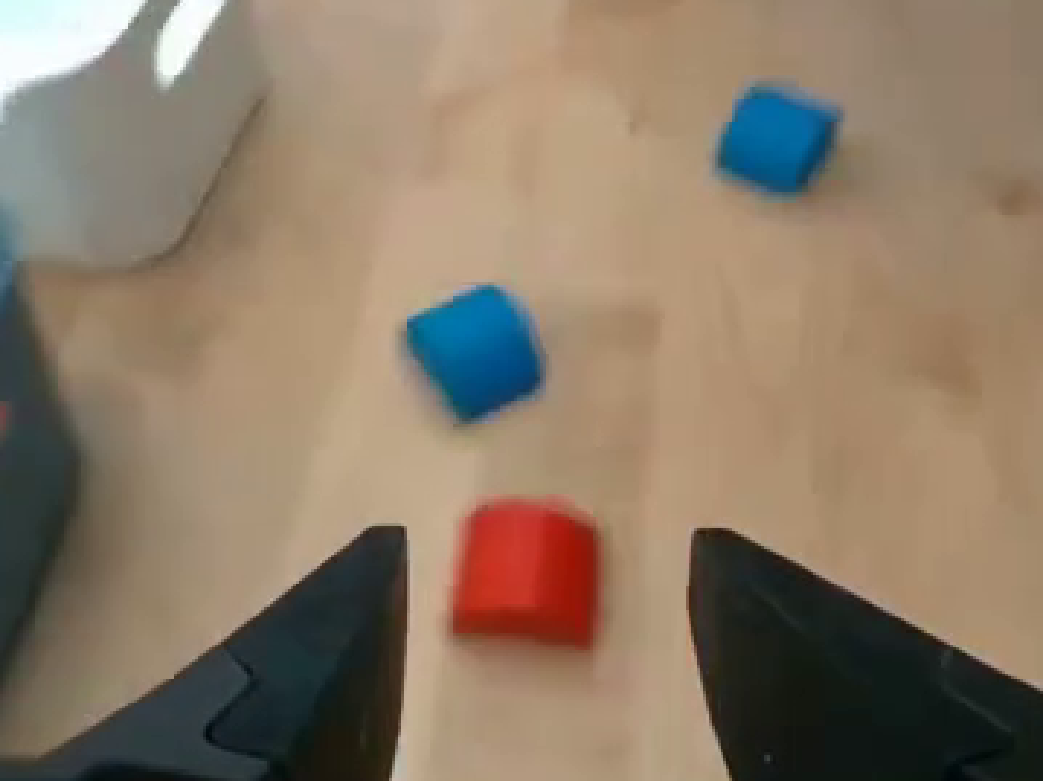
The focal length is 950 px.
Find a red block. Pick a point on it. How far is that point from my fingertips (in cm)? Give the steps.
Where the fingertips would meet: at (548, 587), depth ≈ 11.0 cm
Red block: at (524, 579), depth ≈ 22.6 cm
Ahead = object depth − fingertip depth = 22.6 − 11.0 = 11.6 cm
Right of the fingertips ≈ 0.5 cm
Down from the fingertips ≈ 1.8 cm
Distance = √(ahead² + right² + down²) = √(11.6² + 0.5² + 1.8²) = 11.7 cm
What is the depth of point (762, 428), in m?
0.27
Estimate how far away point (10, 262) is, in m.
0.21
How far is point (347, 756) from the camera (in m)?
0.08
